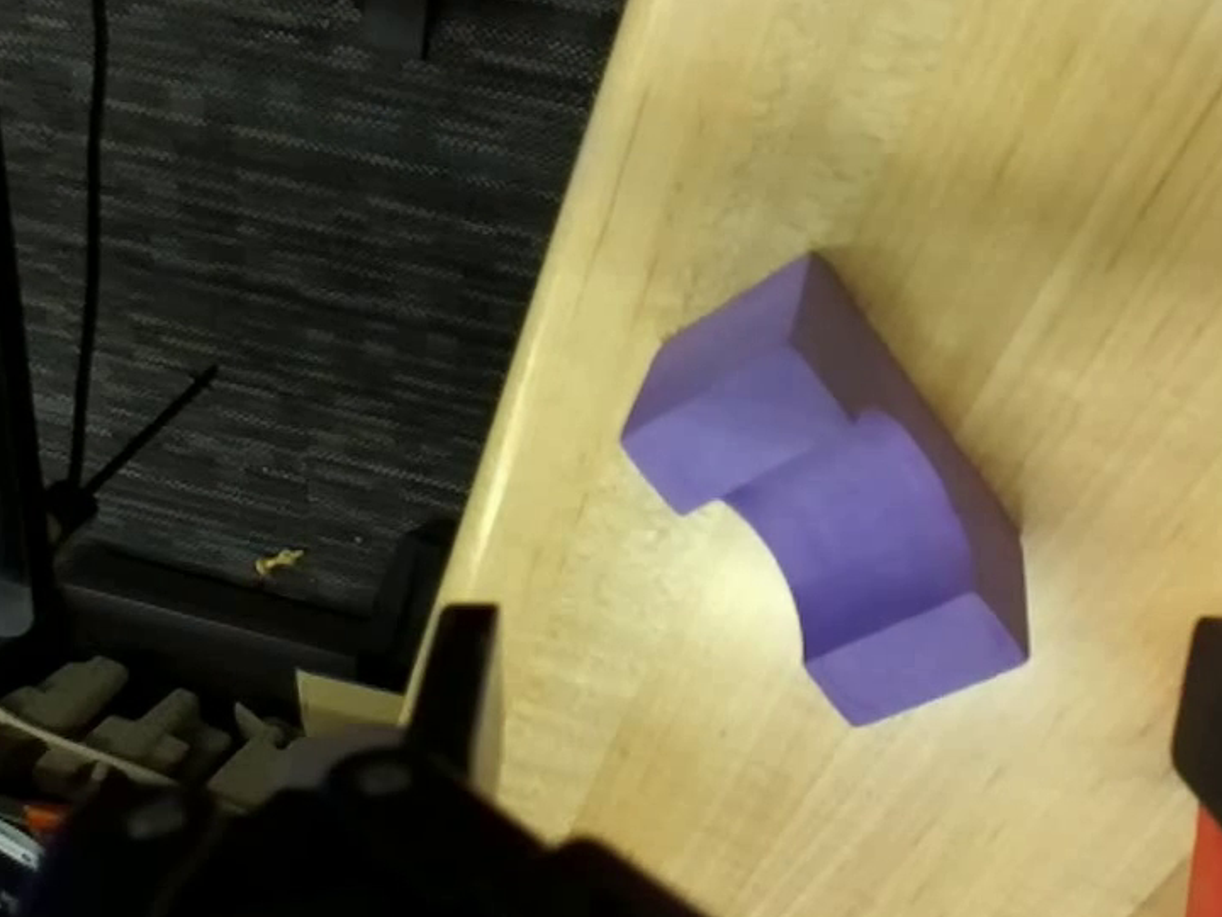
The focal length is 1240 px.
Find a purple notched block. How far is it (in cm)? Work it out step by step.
Location: (786, 428)
Opposite edges: (700, 321), (963, 686)
Apparent span = sqrt((963 - 700)**2 + (686 - 321)**2) = 450 px
Physical span ~ 8.2 cm
Distance from the camera = focal length * physical span / apparent span = 1240 * 8.2 / 450 = 22.6 cm
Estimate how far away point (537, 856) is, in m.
0.096
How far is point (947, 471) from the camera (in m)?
0.232
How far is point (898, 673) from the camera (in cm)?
23.0
